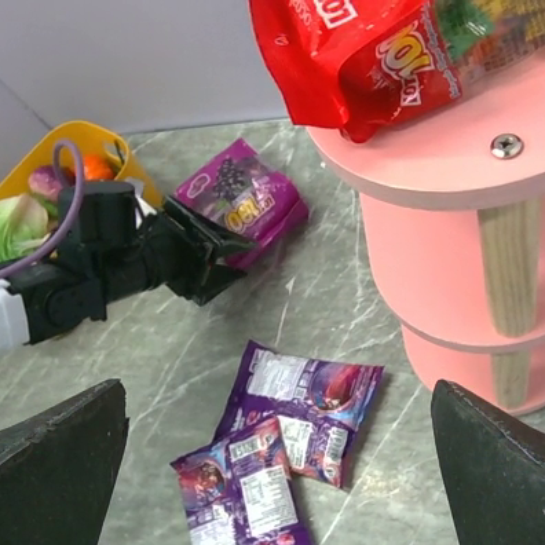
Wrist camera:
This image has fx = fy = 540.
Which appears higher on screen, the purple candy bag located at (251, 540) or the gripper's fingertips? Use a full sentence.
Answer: The gripper's fingertips are higher in the image.
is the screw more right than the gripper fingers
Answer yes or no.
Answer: Yes.
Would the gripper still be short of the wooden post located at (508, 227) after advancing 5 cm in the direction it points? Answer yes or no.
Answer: Yes.
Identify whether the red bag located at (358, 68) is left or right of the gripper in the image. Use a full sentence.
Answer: To line up with the red bag located at (358, 68), the gripper must shift right.
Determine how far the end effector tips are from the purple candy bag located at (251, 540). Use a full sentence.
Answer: The separation between the fingertips and the purple candy bag located at (251, 540) measures 43.5 cm.
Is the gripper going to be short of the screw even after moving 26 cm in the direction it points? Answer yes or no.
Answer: No.
